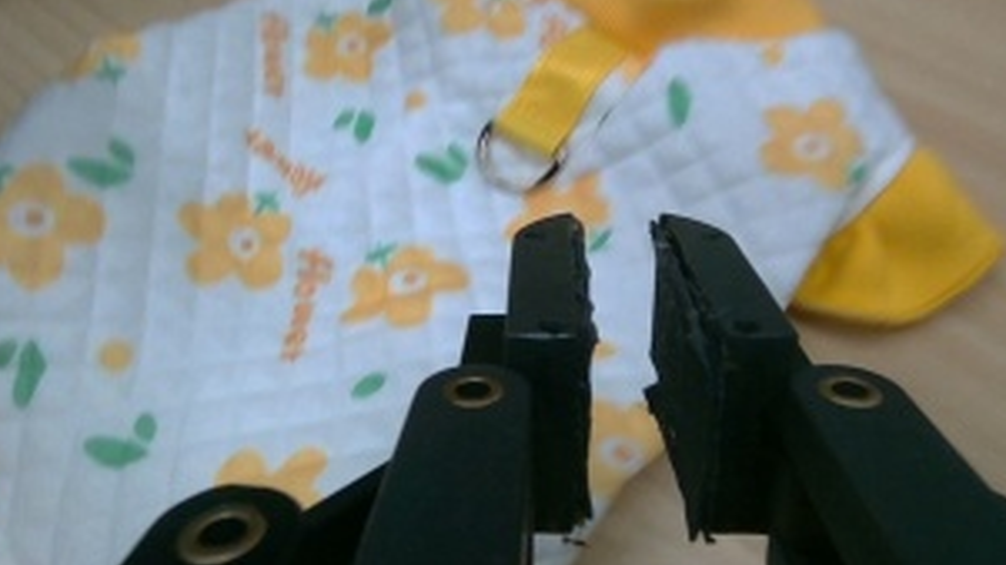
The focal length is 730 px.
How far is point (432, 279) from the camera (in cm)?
17.9
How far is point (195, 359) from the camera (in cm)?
16.6
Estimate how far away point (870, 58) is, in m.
0.245
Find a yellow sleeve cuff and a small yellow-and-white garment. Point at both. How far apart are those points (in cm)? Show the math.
Yellow sleeve cuff: at (920, 245), depth ≈ 18.5 cm
Small yellow-and-white garment: at (188, 272), depth ≈ 18.0 cm
Offset across the image ≈ 18.5 cm
Depth offset = 18.5 - 18.0 = 0.5 cm
Total distance = √(offset across the image² + depth offset²) = √(18.5² + 0.5²) = 18.5 cm
